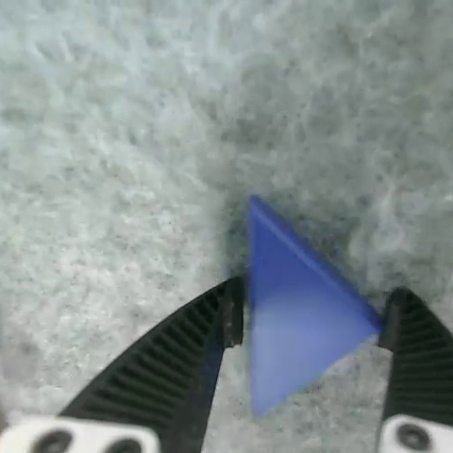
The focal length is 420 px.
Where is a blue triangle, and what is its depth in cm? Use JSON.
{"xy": [298, 306], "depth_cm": 11.4}
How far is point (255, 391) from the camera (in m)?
0.13
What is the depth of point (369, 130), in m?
0.10
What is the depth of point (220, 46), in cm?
9.5
